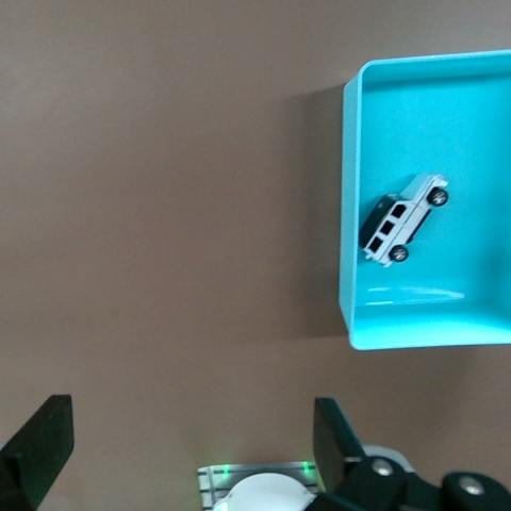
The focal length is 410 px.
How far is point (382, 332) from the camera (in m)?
0.533
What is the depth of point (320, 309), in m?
0.591
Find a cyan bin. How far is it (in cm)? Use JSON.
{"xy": [348, 266], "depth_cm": 51.5}
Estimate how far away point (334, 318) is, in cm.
59.4
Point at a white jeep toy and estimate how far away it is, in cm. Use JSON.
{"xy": [401, 218], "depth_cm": 50.6}
